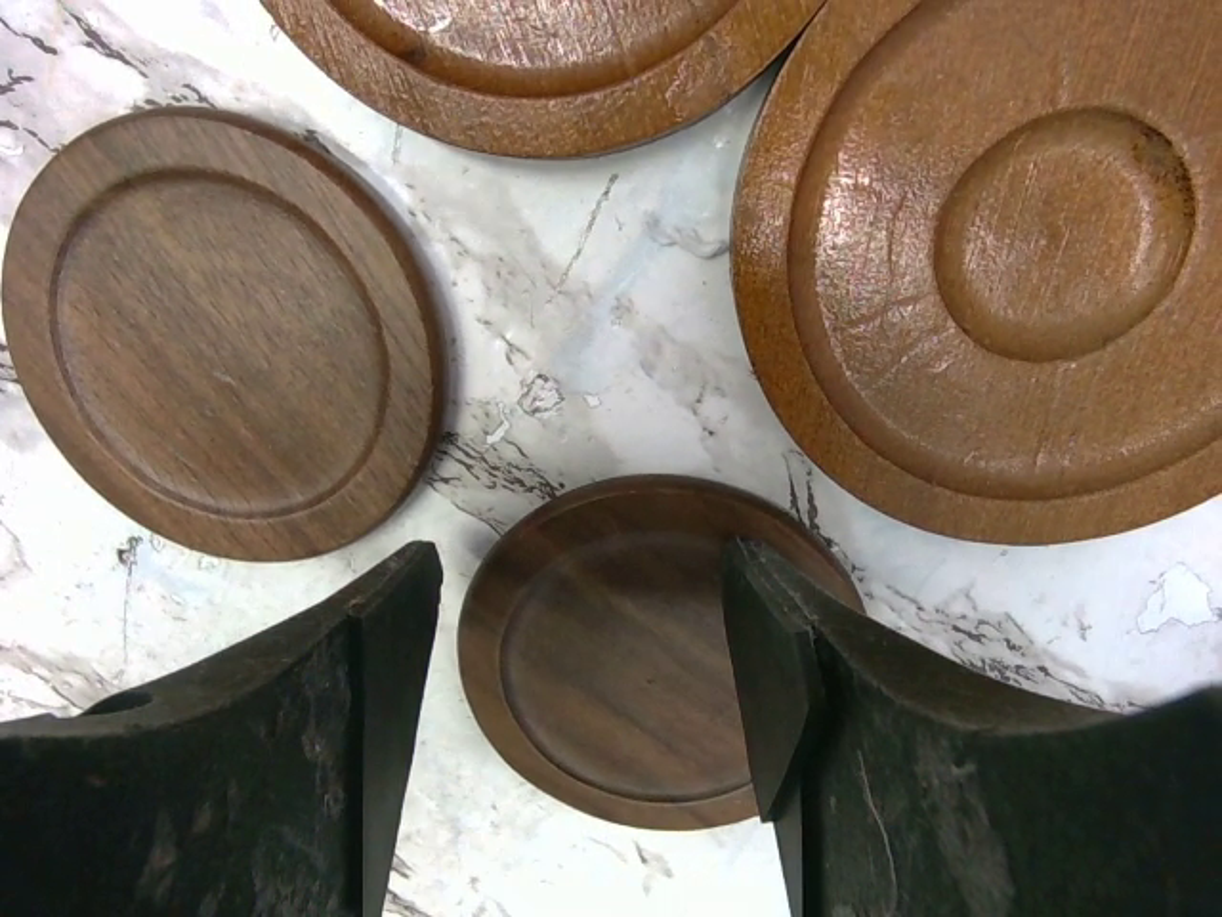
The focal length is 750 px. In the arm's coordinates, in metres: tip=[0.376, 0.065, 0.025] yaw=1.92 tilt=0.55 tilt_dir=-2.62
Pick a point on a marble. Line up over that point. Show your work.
Marble: pixel (579, 276)
Where the gripper would land: (582, 544)
Gap right in the picture ≈ -0.001 m
Gap up in the picture ≈ 0.053 m
Picture right, in the arm's axes = (cos(yaw), sin(yaw)) = (cos(1.92), sin(1.92)) = (-0.342, 0.940)
Picture up, in the arm's axes = (-sin(yaw), cos(yaw)) = (-0.940, -0.342)
Move = gap right * picture right + gap up * picture up = -0.001 * (-0.342, 0.940) + 0.053 * (-0.940, -0.342) = (-0.049, -0.019) m
Target = tip + move = (0.376, 0.065) + (-0.049, -0.019) = (0.327, 0.046) m
Distance to move = sqrt((-0.049)^2 + (-0.019)^2) = 0.053 m
Already lined up (within 0.02 m)? 0.053 >= 0.02, so no
